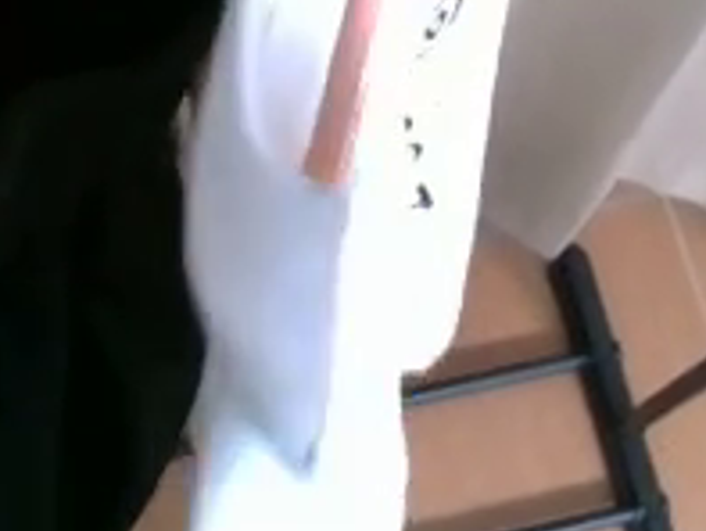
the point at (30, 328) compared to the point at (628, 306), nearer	the point at (30, 328)
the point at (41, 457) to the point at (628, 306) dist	113 cm
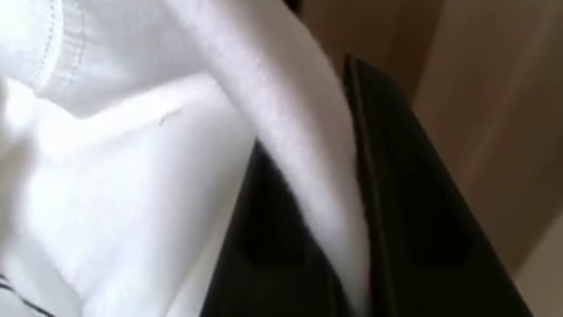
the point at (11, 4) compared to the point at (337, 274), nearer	the point at (337, 274)
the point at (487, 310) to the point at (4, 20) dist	12 cm
